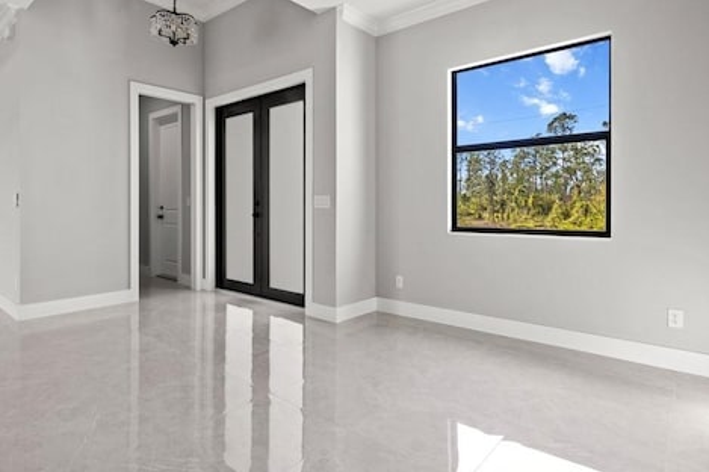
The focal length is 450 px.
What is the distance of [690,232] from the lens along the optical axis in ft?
9.86

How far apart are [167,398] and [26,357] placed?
1418 millimetres

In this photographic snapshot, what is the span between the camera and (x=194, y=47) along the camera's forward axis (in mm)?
5462

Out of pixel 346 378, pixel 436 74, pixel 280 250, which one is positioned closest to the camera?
pixel 346 378

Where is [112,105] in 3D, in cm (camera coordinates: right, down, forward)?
(-262, -142, 470)

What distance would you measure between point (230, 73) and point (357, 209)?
236cm

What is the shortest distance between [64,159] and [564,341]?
15.9 feet

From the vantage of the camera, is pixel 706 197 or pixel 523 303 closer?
pixel 706 197

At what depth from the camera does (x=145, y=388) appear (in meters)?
2.68

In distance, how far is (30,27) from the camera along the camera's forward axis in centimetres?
408

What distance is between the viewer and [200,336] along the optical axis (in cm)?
373

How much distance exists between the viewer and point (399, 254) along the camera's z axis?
453 cm

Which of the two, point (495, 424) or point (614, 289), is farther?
point (614, 289)

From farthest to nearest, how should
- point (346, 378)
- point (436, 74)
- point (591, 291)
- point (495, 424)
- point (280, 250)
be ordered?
point (280, 250) > point (436, 74) > point (591, 291) > point (346, 378) > point (495, 424)

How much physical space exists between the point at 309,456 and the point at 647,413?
1.80m

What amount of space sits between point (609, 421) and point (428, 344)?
1452mm

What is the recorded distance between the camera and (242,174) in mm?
5375

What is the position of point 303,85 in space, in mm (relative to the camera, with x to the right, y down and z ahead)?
(-545, -1585, 4629)

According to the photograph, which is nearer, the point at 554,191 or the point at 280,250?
the point at 554,191

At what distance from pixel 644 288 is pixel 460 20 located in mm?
2636

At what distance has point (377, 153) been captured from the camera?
4.63 meters

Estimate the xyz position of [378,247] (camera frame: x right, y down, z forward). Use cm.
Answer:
(24, 11, 469)

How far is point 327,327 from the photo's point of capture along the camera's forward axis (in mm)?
4100
